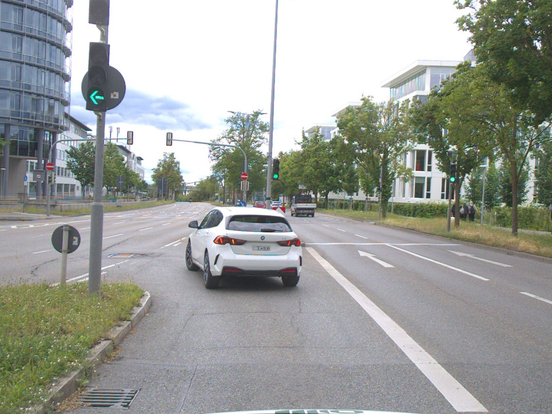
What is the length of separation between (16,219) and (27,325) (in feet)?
114

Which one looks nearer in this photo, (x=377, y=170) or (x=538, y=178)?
(x=538, y=178)

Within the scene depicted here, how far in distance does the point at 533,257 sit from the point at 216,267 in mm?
11040

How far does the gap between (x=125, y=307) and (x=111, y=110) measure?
2541 millimetres

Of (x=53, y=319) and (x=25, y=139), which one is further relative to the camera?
(x=25, y=139)

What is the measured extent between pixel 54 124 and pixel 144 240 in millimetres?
60455

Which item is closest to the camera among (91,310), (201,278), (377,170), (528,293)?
(91,310)

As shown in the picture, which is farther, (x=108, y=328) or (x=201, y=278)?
(x=201, y=278)

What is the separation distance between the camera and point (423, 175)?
7526 centimetres

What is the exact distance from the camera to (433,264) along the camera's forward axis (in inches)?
581

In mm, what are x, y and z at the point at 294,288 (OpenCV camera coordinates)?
(351, 1428, 10298)

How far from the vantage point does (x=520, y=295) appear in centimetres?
992

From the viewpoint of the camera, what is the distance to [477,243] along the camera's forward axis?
21123 mm

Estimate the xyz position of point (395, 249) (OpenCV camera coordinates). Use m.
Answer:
(4.19, 1.41, 19.38)

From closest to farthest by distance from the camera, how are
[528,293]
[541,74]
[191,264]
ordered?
[528,293] → [191,264] → [541,74]

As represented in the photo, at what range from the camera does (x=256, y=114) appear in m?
64.1

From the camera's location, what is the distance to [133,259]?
50.9ft

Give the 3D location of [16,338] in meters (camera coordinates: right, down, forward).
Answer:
(-2.47, 1.19, 5.35)

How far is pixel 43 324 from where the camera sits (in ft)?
20.1

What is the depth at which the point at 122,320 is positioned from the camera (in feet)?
22.3

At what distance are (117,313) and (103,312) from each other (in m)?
0.20

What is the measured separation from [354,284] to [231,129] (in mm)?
54407

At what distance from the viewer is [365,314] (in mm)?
8065
